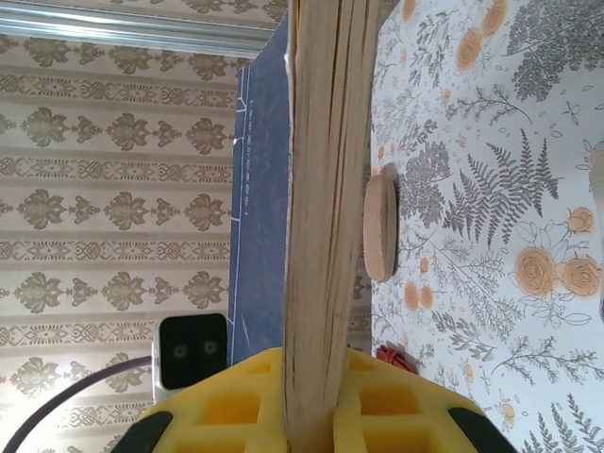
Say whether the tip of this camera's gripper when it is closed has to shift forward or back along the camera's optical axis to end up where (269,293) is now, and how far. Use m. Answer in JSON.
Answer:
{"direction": "forward", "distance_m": 0.041}

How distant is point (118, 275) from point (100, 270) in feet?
0.100

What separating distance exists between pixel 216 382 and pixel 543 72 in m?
0.338

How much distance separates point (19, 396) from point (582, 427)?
2.504 feet

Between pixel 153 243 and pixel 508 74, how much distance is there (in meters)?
0.582

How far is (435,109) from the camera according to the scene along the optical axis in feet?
1.460

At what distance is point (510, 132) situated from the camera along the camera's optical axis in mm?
325

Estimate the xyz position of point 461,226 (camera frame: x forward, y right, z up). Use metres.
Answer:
(0.393, 0.168, -0.001)

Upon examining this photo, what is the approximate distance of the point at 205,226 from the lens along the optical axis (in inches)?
26.48

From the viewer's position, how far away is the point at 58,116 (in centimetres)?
62.9

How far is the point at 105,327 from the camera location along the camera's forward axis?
0.632 m

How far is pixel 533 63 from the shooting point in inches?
11.80

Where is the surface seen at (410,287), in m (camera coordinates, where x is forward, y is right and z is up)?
(0.506, 0.145, -0.084)

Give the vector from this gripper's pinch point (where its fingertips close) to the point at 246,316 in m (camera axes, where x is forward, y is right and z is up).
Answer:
(0.061, -0.026, -0.002)

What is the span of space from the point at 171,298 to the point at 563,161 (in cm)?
60.5

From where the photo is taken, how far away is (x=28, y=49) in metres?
0.624

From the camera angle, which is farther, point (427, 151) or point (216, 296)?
point (216, 296)

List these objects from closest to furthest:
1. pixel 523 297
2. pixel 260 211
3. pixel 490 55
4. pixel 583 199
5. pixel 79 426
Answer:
pixel 260 211 < pixel 583 199 < pixel 523 297 < pixel 490 55 < pixel 79 426

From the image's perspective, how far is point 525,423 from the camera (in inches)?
12.02

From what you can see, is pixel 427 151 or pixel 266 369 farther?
pixel 427 151

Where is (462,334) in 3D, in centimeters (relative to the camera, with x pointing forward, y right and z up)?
(38.9, 16.8, -11.5)

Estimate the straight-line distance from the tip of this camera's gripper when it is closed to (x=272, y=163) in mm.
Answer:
70

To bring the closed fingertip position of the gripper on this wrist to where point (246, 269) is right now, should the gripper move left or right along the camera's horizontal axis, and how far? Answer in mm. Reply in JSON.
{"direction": "left", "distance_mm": 25}

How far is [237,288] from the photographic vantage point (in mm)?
166

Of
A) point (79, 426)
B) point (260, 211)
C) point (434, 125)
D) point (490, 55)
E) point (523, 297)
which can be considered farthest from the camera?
point (79, 426)

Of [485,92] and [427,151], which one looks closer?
[485,92]

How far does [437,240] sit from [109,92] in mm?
602
